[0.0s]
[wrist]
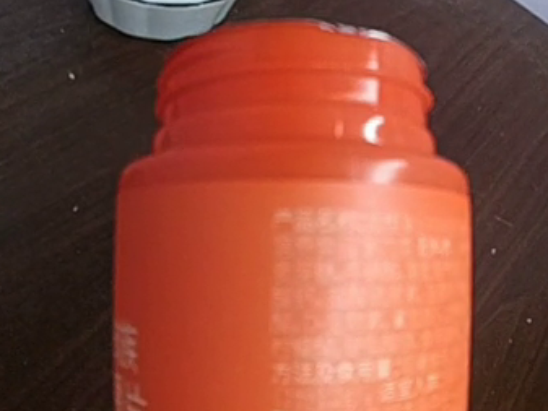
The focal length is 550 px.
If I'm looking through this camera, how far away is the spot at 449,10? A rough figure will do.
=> The camera is 54 cm from the spot at 449,10.
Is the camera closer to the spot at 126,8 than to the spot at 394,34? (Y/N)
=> Y
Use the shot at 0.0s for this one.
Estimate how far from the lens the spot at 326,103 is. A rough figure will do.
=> The camera is 6 cm from the spot at 326,103.
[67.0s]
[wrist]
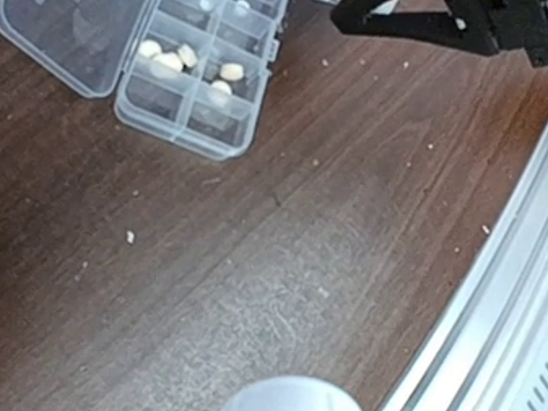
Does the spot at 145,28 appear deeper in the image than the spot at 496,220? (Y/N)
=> N
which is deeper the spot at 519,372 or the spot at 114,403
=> The farther one is the spot at 519,372.
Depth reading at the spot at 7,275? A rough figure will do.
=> Maybe 21 cm.
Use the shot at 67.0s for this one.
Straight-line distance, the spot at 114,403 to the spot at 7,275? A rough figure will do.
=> Roughly 7 cm in a straight line.
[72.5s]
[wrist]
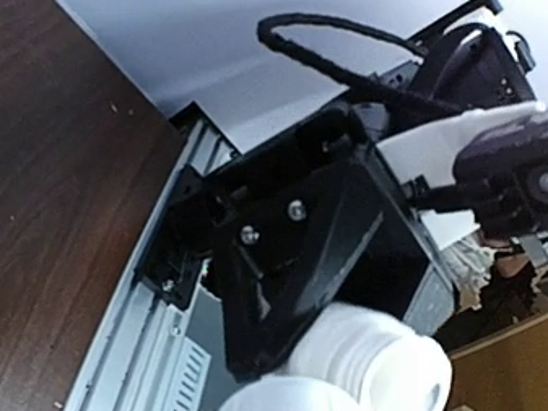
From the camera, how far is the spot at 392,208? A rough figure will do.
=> Approximately 19 cm.
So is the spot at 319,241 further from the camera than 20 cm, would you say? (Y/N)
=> N
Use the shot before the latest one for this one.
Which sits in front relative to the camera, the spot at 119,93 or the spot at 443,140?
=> That would be the spot at 119,93.
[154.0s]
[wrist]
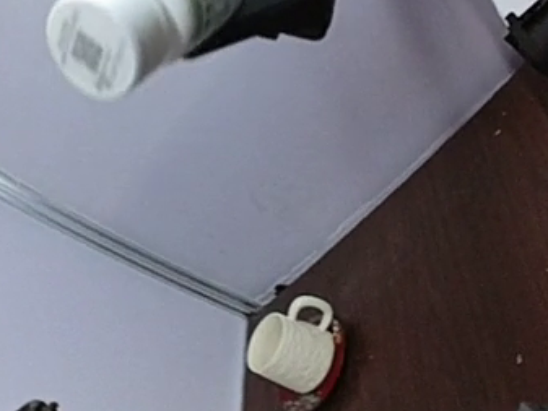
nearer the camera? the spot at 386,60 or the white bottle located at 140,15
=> Closer: the white bottle located at 140,15
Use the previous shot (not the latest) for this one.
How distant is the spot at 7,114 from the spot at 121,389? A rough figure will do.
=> 28 cm or so.
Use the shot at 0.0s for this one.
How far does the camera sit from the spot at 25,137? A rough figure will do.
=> The depth is 32 cm.
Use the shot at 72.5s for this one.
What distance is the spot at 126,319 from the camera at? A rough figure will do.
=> The depth is 50 cm.
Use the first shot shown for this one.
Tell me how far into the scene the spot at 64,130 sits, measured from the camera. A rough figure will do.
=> Close to 33 cm.
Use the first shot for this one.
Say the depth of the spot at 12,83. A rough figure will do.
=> Depth: 35 cm.
